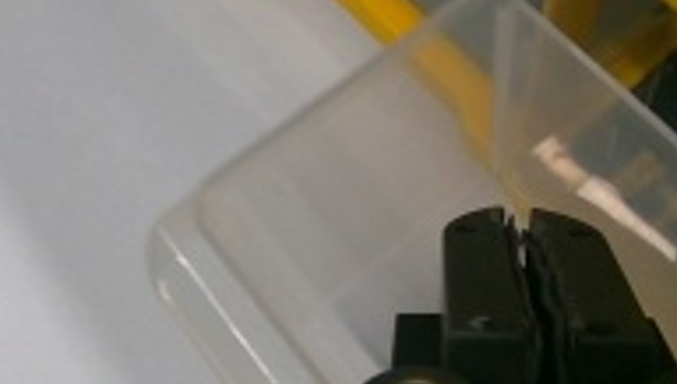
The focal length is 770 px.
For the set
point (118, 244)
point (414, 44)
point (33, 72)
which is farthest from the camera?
point (33, 72)

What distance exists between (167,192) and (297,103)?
0.161ft

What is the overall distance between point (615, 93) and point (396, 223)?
11.0 cm

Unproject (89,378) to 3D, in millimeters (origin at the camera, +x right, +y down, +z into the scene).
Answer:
(-69, 53, 224)

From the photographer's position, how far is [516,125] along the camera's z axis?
17.3 cm

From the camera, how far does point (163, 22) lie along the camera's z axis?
0.273m

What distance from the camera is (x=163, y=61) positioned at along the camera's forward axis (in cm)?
26.6

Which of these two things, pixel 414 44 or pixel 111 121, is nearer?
pixel 414 44

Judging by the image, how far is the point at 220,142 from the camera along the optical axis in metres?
0.250

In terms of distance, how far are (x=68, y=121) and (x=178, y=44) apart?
0.142 feet

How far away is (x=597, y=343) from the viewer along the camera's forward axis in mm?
71

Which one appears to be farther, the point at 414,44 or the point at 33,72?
the point at 33,72

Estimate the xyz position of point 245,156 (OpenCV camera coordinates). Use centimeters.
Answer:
(-1.4, -0.6, 12.6)

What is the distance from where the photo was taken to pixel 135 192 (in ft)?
0.810

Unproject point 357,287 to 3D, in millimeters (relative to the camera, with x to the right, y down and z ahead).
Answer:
(6, 28, 224)

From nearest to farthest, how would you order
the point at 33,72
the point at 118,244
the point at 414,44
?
1. the point at 414,44
2. the point at 118,244
3. the point at 33,72

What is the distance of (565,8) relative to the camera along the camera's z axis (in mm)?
158

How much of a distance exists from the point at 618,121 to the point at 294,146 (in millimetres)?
58

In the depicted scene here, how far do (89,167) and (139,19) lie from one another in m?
0.057

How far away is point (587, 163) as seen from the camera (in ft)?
0.512

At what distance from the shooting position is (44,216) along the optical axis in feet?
0.812

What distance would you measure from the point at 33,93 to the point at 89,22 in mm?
31
